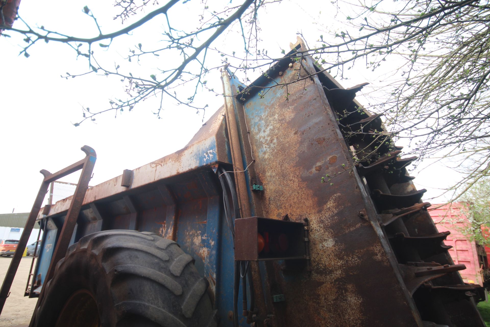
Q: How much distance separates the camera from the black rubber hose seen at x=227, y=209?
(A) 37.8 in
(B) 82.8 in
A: B
